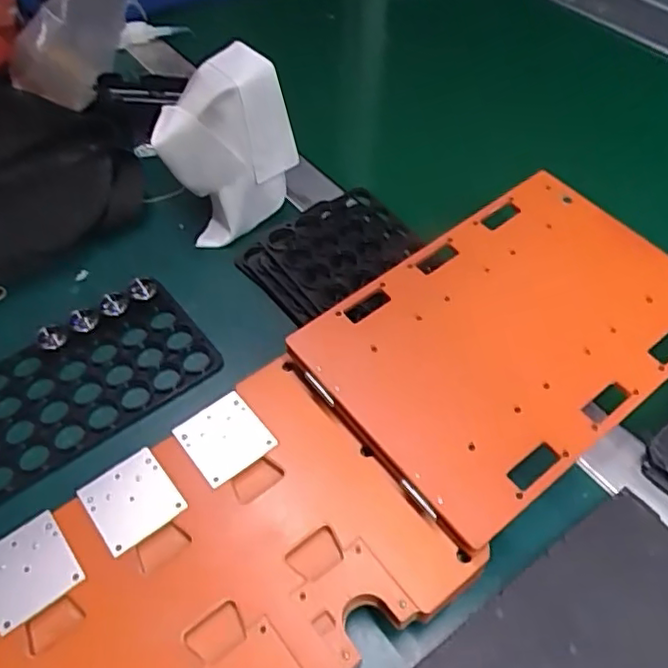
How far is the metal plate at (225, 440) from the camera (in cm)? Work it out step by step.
Edge pixels: (192, 462), (257, 415)
Real span ≈ 4.6 cm
Span in the image = √((257 - 192)² + (462 - 415)²) = 80 px
Focal length ≈ 630 px
Distance from the camera = focal length · real span / span in the image = 630 · 4.6 / 80 = 36.2 cm
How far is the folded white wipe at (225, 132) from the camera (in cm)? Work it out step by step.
Edge pixels: (196, 68), (263, 221)
Real span ≈ 12.9 cm
Span in the image = √((263 - 196)² + (221 - 68)²) = 167 px
Distance from the camera = focal length · real span / span in the image = 630 · 12.9 / 167 = 48.7 cm
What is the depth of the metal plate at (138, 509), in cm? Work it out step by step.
Edge pixels: (94, 525), (169, 477)
Real span ≈ 4.9 cm
Span in the image = √((169 - 94)² + (525 - 477)²) = 89 px
Distance from the camera = focal length · real span / span in the image = 630 · 4.9 / 89 = 34.7 cm
